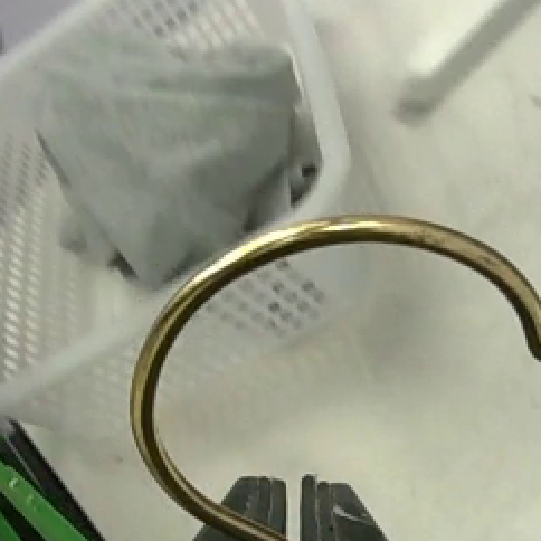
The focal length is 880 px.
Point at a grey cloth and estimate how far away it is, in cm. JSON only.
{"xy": [164, 139], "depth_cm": 50.5}
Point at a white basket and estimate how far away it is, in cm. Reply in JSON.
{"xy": [36, 327], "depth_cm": 56.8}
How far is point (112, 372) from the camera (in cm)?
45.1
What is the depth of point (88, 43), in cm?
56.4
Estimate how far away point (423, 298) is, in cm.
46.4
